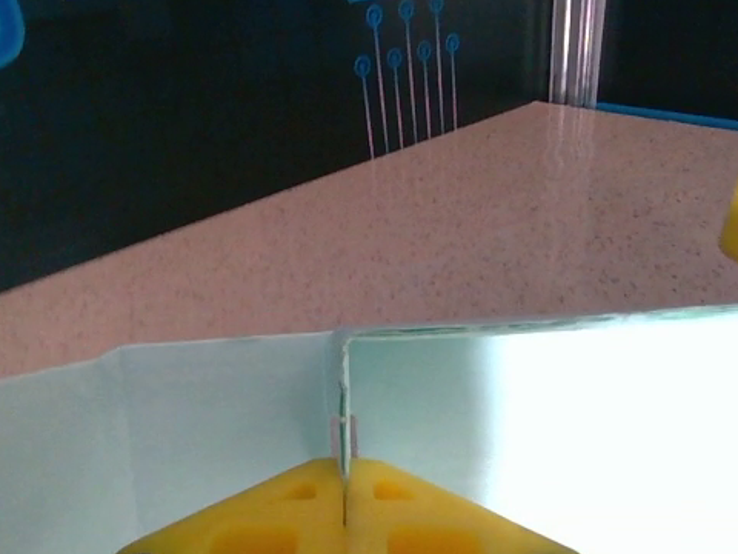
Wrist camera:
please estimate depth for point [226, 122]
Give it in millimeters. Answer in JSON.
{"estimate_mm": 464}

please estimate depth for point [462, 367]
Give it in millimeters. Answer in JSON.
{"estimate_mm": 117}

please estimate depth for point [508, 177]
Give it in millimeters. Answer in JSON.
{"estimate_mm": 495}

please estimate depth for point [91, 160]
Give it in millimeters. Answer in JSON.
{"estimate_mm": 408}

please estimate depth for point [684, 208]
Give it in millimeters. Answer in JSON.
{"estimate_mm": 416}

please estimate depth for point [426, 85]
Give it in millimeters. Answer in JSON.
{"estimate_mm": 580}

